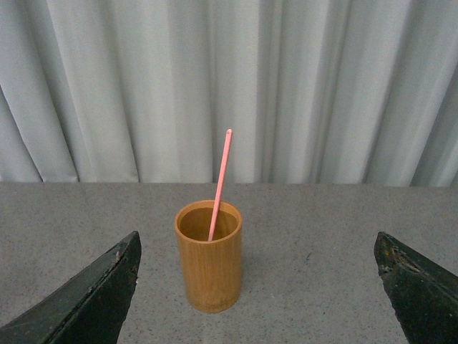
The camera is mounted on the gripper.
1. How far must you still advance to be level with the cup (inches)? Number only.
6.2
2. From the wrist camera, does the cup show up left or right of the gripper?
left
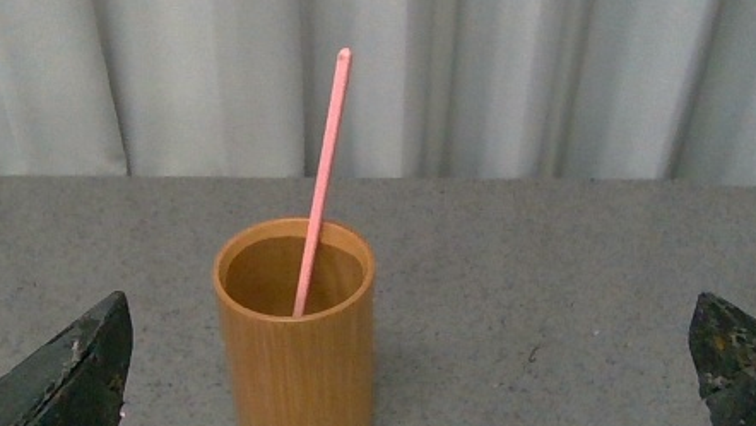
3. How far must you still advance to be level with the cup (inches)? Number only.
6.2
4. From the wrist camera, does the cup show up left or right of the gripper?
left
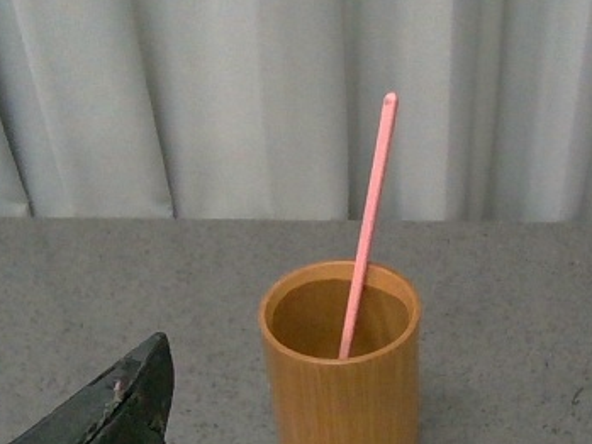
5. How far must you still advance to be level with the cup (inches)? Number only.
6.2
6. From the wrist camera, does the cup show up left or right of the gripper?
left
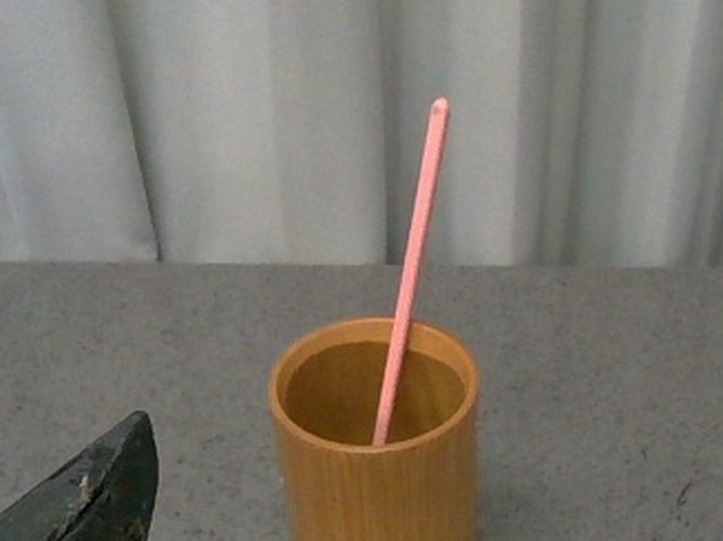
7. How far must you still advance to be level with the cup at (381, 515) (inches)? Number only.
6.2
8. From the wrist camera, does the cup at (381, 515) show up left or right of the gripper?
left
